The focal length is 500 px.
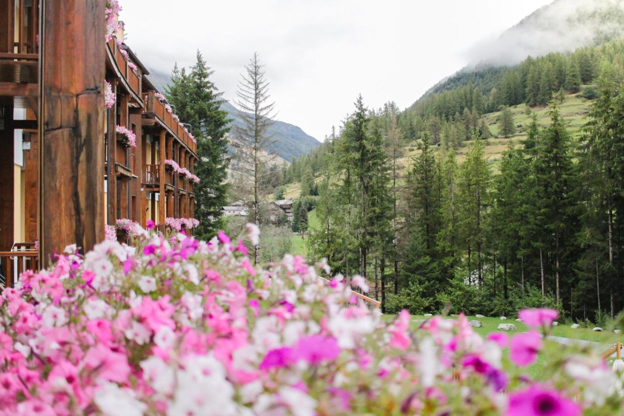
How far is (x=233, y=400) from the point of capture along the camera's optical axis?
89 cm

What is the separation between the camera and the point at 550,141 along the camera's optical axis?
27.8 meters

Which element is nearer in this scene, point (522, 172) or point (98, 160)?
point (98, 160)

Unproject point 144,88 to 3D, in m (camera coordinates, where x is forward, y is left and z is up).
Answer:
(18.81, 6.31, 4.52)

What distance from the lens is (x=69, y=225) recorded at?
9.41 ft

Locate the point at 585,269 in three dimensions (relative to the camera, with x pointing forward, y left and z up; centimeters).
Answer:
(2623, -1444, -326)

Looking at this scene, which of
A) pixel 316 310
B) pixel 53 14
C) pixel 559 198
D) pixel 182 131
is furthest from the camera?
pixel 559 198

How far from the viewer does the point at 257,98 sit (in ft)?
103

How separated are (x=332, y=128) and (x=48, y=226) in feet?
130

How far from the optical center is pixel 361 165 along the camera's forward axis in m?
31.5

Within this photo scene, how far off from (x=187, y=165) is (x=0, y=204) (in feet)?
62.8

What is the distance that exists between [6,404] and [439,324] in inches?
44.5

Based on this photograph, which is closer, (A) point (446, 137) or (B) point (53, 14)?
(B) point (53, 14)

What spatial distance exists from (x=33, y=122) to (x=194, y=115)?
25899 mm

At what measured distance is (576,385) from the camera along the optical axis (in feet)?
3.22

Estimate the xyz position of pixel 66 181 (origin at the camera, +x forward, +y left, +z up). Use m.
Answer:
(2.88, 1.42, 0.15)

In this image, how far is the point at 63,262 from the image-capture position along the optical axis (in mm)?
2089

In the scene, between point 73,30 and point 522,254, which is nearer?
point 73,30

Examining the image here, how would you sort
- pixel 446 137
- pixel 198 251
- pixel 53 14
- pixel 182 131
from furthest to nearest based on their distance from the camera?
1. pixel 446 137
2. pixel 182 131
3. pixel 53 14
4. pixel 198 251

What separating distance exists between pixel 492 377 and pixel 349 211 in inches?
1207

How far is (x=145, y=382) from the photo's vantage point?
41.7 inches

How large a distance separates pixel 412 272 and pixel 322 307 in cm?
3219

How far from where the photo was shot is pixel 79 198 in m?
2.89
